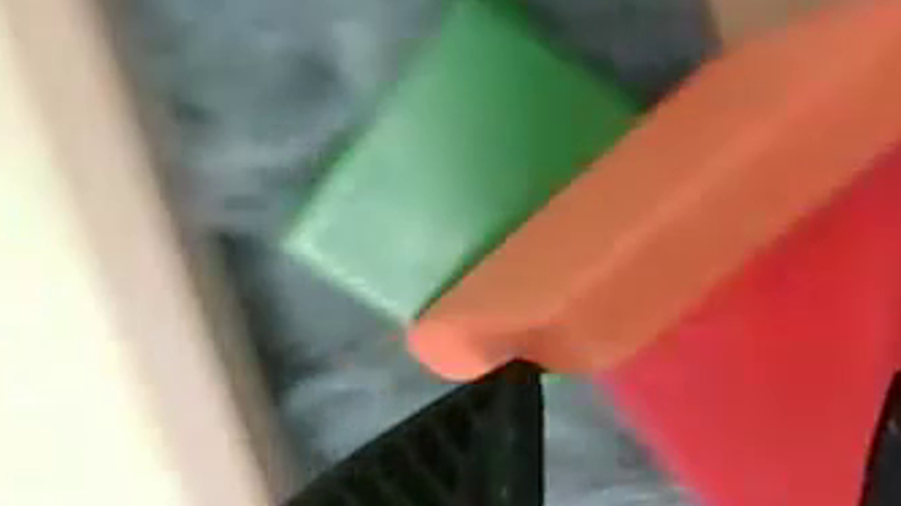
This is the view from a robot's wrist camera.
Of the green block at (439, 161) or the red triangle at (886, 296), which would a right-moving sweep hit last?
the red triangle
In the camera image, which way does the gripper travel when it goes straight from the green block at (439, 161) over to the red triangle at (886, 296): right or left?
right
